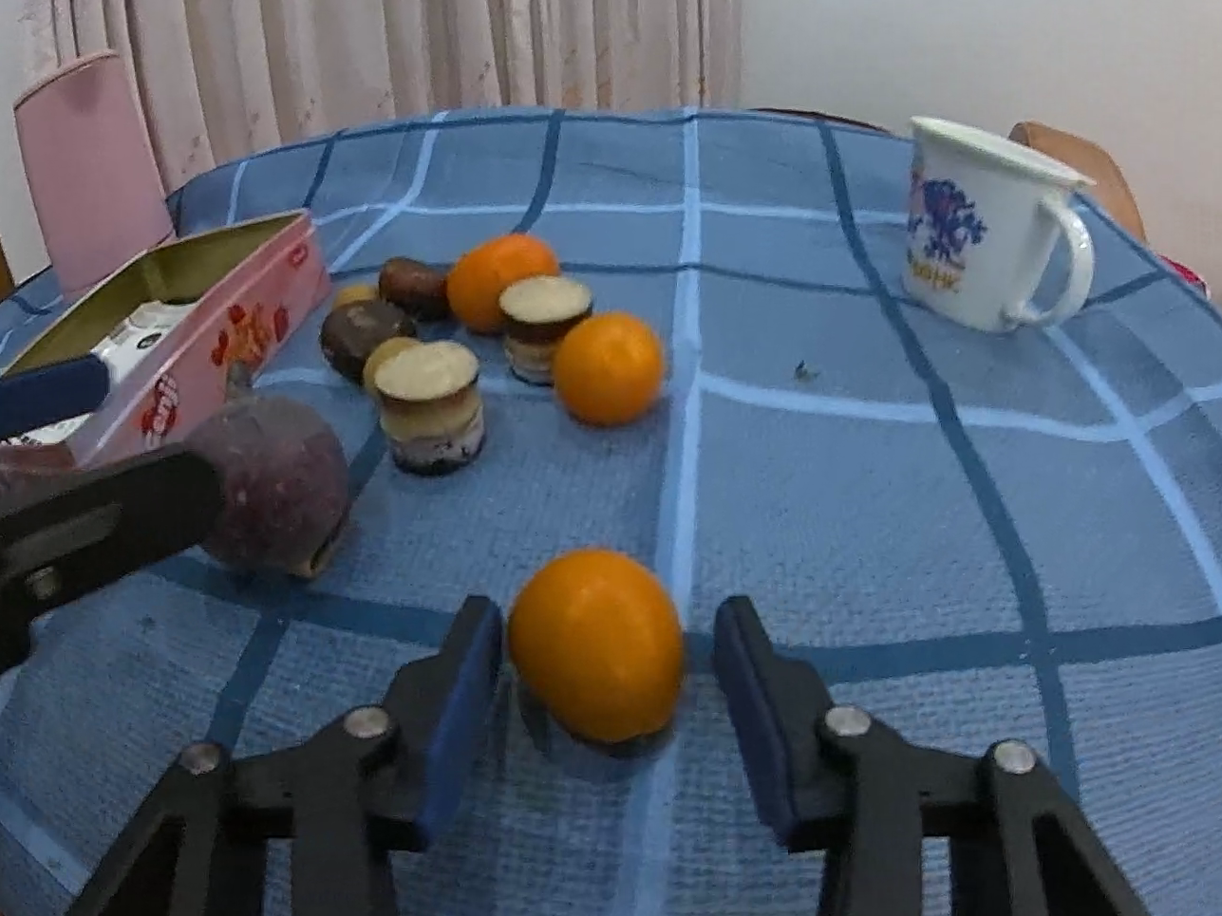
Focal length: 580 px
1. Suppose a cable pulls the white printed mug at pixel x=987, y=220 and the orange at pixel x=597, y=644 toward the lens at the same speed. Does the orange at pixel x=597, y=644 arrive first?
a. yes
b. no
a.
2. If someone wrongly assumed the orange at pixel x=597, y=644 and the white printed mug at pixel x=987, y=220 were equally far from the camera, would they overestimate or underestimate how big the orange at pixel x=597, y=644 is compared with the white printed mug at pixel x=987, y=220?
a. underestimate
b. overestimate
b.
3. If the image were flipped horizontally, which would be further left, the white printed mug at pixel x=987, y=220 or the orange at pixel x=597, y=644?
a. the white printed mug
b. the orange
a.
4. Should a person facing the camera turn right to look at the blue checked cloth at pixel x=1093, y=542?
a. no
b. yes
a.
5. Numbering the items starting from the image's right edge, which gets number 1, the white printed mug at pixel x=987, y=220 or the orange at pixel x=597, y=644?
a. the white printed mug
b. the orange
a.
6. If you spun the picture half a turn, which of the orange at pixel x=597, y=644 or the white printed mug at pixel x=987, y=220 would sit lower in the frame?
a. the orange
b. the white printed mug
b.
